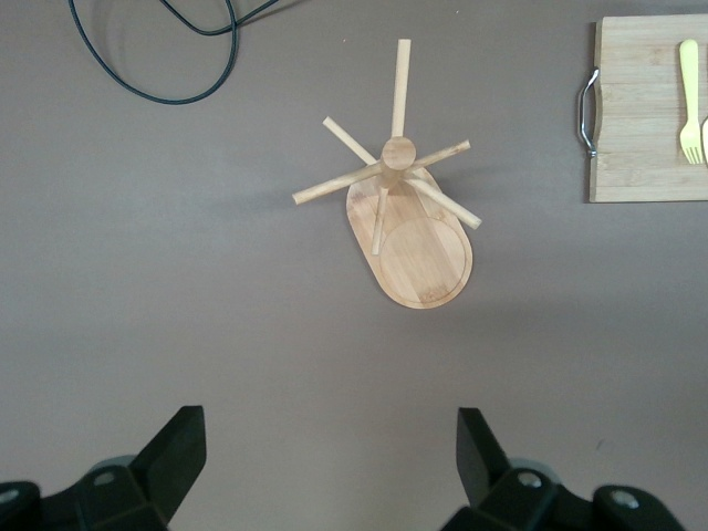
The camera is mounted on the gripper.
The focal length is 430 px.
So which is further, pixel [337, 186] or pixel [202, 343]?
pixel [202, 343]
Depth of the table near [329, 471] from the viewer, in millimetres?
642 millimetres
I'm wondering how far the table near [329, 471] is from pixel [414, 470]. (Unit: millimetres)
128 millimetres
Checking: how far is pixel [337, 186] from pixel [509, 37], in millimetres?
400 millimetres
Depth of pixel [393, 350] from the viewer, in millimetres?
620 millimetres
